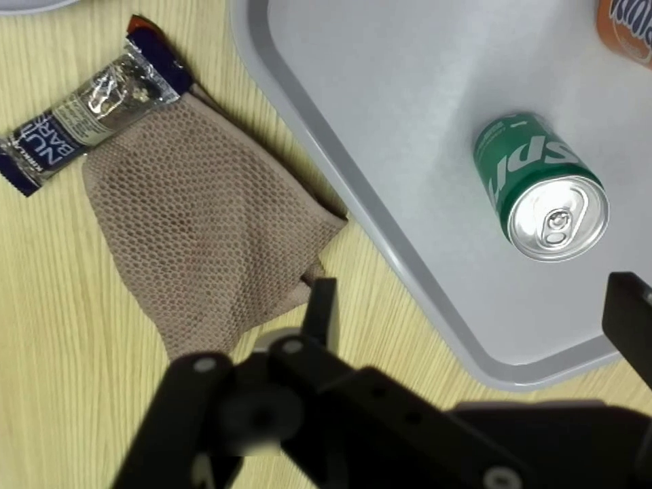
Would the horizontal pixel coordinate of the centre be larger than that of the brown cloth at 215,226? yes
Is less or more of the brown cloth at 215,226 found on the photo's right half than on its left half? less
